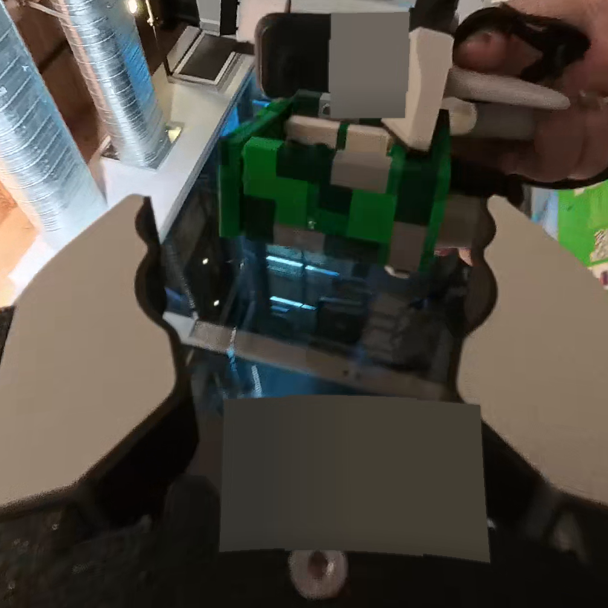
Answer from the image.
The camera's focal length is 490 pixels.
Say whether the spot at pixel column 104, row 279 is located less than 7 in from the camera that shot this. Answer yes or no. yes
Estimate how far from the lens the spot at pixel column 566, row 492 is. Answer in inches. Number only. 2.5
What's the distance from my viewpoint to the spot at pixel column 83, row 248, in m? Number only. 0.102
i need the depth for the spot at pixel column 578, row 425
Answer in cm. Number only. 7.0
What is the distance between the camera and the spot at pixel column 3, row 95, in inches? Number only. 83.3
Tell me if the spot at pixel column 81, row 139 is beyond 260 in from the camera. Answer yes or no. no
